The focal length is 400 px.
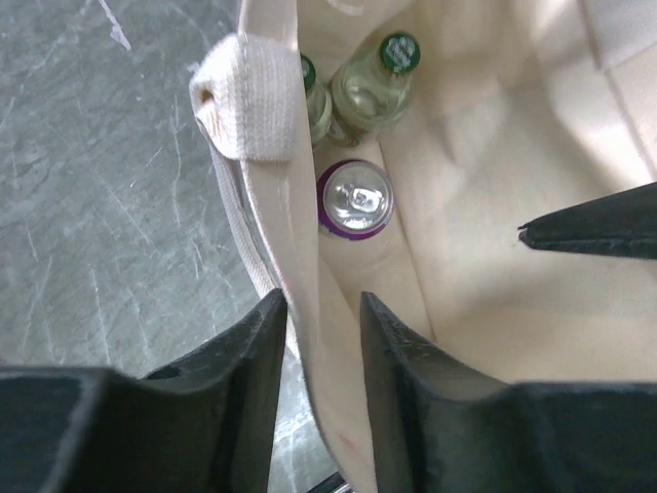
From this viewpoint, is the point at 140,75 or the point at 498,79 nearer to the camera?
the point at 498,79

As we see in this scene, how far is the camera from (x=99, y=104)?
0.393m

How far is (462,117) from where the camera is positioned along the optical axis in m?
0.307

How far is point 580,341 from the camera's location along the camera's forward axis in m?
0.286

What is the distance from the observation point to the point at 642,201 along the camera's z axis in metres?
0.114

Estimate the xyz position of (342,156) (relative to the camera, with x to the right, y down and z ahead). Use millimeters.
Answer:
(15, -95, 412)

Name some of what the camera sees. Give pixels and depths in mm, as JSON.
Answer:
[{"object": "purple can", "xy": [354, 199], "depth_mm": 309}]

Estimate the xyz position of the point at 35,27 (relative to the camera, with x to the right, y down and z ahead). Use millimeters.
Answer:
(-283, -215, 386)

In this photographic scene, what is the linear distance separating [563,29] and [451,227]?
0.187 meters

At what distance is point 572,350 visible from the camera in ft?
0.954

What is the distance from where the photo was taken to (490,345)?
0.095 meters

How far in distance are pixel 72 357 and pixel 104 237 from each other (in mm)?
122

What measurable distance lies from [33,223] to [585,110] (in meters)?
0.462

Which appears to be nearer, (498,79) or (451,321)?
(451,321)

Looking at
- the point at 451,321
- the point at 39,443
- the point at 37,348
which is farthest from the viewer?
the point at 37,348

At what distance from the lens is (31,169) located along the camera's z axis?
0.386 m

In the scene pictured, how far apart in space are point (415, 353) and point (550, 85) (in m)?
0.206

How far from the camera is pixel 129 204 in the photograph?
397 millimetres
